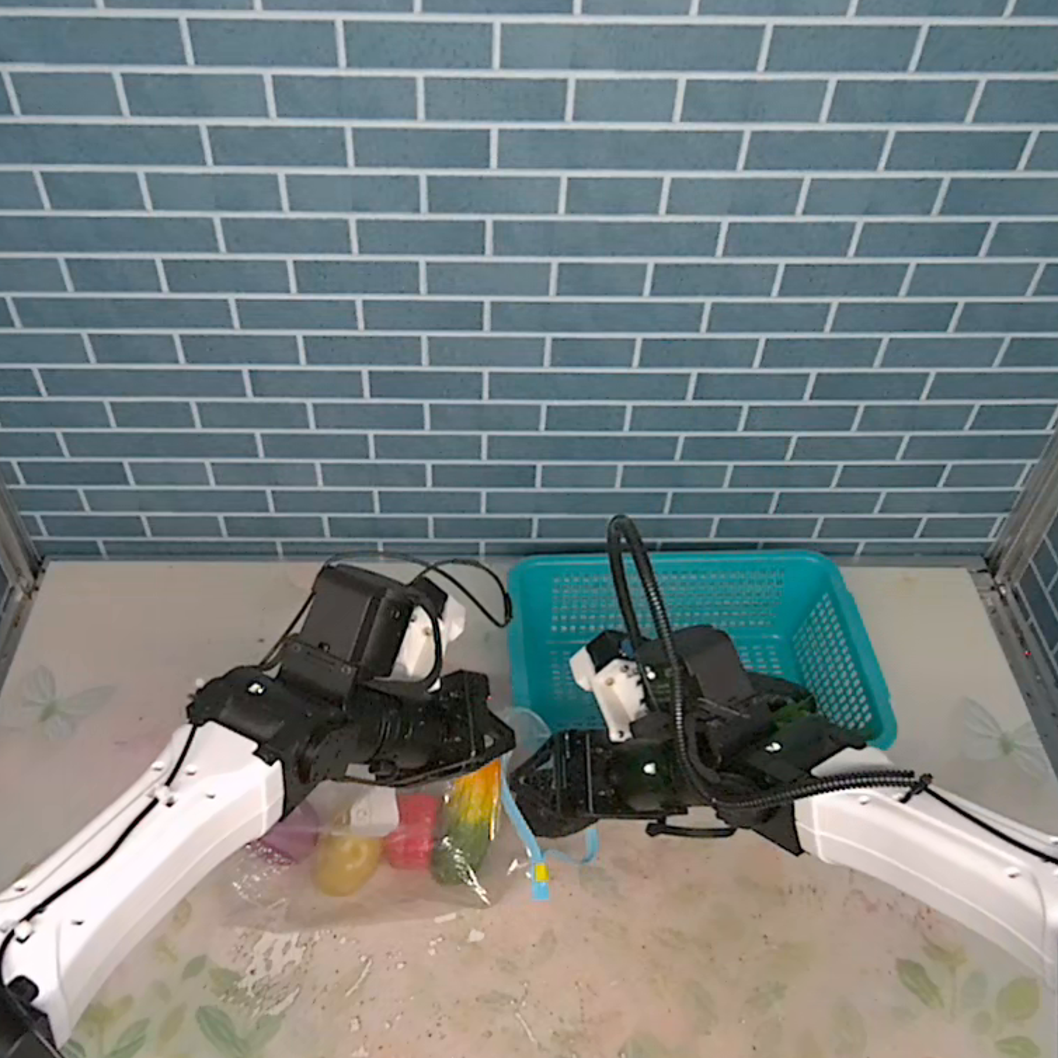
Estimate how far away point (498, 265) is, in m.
0.972
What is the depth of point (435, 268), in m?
0.974
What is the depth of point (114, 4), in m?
0.807
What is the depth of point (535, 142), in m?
0.887
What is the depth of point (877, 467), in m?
1.168
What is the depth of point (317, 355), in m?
1.049
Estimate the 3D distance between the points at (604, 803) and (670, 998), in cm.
24.1
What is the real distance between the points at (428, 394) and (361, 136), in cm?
27.0
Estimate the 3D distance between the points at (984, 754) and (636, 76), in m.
0.735
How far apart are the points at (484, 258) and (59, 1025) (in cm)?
76.8
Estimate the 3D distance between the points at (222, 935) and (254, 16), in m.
0.767
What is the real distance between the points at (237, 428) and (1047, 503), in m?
0.922
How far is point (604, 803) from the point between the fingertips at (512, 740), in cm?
8.7
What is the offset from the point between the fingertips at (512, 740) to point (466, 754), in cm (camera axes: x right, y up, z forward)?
-3.5, -0.1, -10.5
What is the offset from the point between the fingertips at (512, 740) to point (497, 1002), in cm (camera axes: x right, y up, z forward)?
-1.0, -23.5, 8.9
